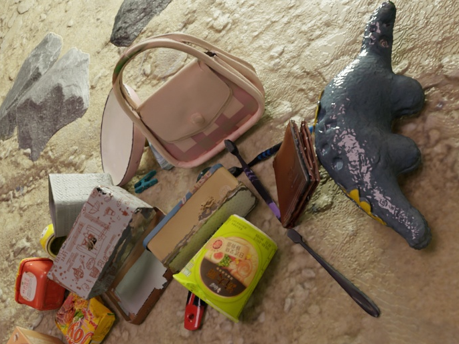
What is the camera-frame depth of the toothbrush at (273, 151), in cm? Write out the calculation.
Edge pixels: (231, 173), (313, 130)
Actual size across the line of sight ~ 14.2 cm
Size in pixels = sqrt((313 - 231)**2 + (173 - 130)**2) = 93 px
Focal length ~ 610 px
Distance from the camera = focal length * actual size / size in pixels = 610 * 14.2 / 93 = 93.1 cm
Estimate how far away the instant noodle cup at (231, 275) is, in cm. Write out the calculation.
Edge pixels: (259, 228), (204, 301)
Actual size across the line of sight ~ 12.7 cm
Size in pixels = sqrt((259 - 204)**2 + (301 - 228)**2) = 91 px
Distance from the camera = focal length * actual size / size in pixels = 610 * 12.7 / 91 = 85.1 cm
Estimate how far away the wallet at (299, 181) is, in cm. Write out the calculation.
Edge pixels: (289, 120), (301, 213)
Actual size across the line of sight ~ 12.8 cm
Size in pixels = sqrt((301 - 289)**2 + (213 - 120)**2) = 94 px
Distance from the camera = focal length * actual size / size in pixels = 610 * 12.8 / 94 = 83.1 cm
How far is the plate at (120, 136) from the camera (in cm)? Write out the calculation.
Edge pixels: (125, 86), (125, 184)
Actual size across the line of sight ~ 18.3 cm
Size in pixels = 184 - 86 = 98 px
Distance from the camera = focal length * actual size / size in pixels = 610 * 18.3 / 98 = 113.9 cm
